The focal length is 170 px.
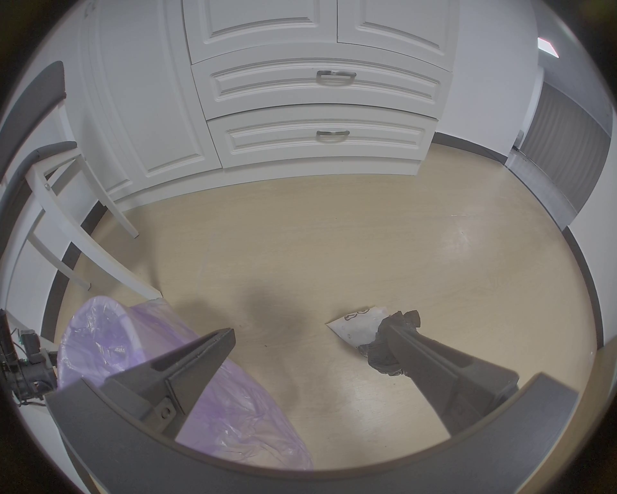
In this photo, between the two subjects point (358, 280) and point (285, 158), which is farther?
point (285, 158)

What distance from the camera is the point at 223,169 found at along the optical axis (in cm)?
55.4

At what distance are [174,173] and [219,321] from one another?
1.942 feet

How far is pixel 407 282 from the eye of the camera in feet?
1.15

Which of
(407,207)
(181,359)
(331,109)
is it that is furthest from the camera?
(407,207)

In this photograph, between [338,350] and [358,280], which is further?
[358,280]

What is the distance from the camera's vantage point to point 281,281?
368mm

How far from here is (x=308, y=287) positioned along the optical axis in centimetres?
35.8

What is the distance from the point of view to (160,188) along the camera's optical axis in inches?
21.80

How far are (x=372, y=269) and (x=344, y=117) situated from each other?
1.517 feet

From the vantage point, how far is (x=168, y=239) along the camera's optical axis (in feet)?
1.51

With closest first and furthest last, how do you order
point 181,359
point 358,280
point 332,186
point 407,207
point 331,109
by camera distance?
point 181,359 → point 358,280 → point 331,109 → point 407,207 → point 332,186

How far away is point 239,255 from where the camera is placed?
0.41m

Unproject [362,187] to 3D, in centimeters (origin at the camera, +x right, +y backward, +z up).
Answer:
(19.6, -57.1, 21.9)

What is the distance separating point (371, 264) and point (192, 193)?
0.73 metres

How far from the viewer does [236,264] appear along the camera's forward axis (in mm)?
397

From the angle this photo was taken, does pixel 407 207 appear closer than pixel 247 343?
No

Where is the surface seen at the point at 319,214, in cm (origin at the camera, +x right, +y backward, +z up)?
(3.5, -49.0, 9.7)

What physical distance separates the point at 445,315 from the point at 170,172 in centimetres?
98.3

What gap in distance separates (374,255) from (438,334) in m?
0.24

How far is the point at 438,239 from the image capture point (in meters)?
0.42

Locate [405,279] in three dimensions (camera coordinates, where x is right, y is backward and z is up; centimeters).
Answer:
(22.9, -35.7, -7.5)

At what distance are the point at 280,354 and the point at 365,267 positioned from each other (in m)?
0.26
